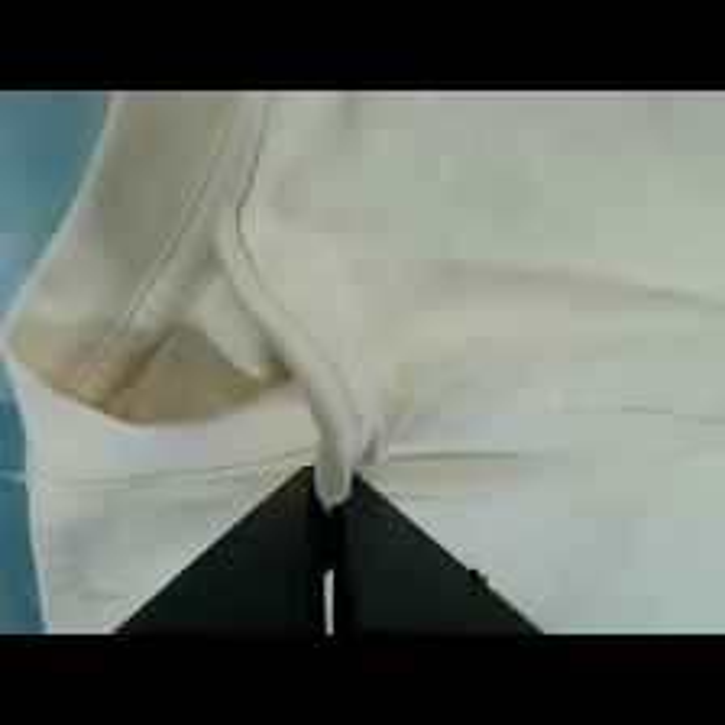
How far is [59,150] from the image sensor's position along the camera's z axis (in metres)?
0.144

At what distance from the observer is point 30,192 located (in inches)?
5.76
